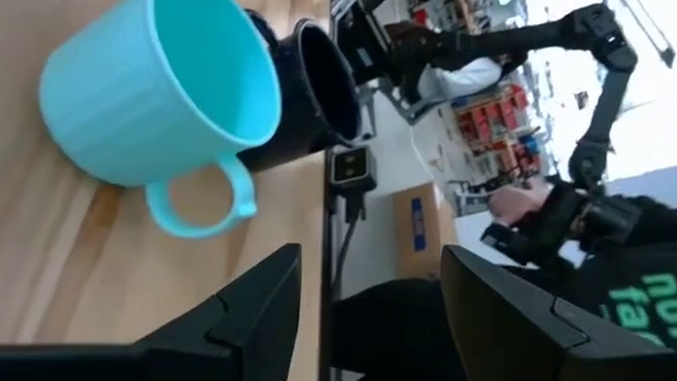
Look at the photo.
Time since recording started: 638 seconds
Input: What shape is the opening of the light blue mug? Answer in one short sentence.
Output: The mug's opening is round.
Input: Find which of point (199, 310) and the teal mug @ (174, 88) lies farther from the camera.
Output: the teal mug @ (174, 88)
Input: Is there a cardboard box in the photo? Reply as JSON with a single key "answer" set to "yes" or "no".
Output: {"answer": "yes"}
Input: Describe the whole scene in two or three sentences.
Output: Two mugs, one light blue and one black, are together on a wooden surface, with dark gripper fingers at the bottom of the view. Beyond the edge of the surface are a black mechanical arm, a cardboard box and a person in dark clothing with green lettering. The background looks like a cluttered workspace with red bins or containers.
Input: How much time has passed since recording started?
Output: 638 seconds
